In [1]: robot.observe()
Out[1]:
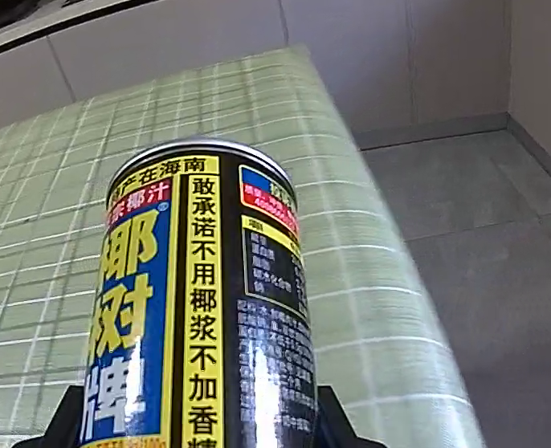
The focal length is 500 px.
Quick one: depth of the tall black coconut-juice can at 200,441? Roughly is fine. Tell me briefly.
Estimated at 7 centimeters.
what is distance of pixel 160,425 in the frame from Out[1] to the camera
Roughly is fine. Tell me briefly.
7 centimeters, roughly.
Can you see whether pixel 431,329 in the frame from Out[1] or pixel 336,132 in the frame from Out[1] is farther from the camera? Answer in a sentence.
Pixel 336,132 in the frame from Out[1] is deeper.
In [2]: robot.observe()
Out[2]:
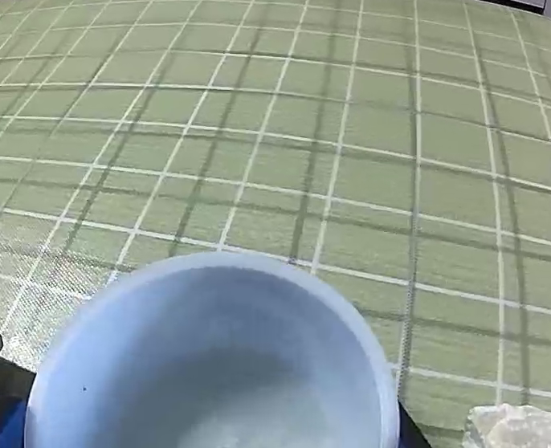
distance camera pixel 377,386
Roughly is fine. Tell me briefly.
Looks like 10 centimeters.
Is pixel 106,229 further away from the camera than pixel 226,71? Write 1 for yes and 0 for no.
0
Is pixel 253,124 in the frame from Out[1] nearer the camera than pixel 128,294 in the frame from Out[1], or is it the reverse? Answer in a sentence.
Pixel 128,294 in the frame from Out[1] is in front.
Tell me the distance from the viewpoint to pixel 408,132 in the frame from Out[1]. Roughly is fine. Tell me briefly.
About 185 centimeters from the camera.
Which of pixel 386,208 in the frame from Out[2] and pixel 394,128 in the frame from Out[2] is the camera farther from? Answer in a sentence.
That would be pixel 394,128 in the frame from Out[2].
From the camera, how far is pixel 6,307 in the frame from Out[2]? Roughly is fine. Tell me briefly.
Close to 17 centimeters.
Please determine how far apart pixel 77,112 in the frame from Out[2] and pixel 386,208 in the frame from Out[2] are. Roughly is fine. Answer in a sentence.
The distance is about 17 centimeters.
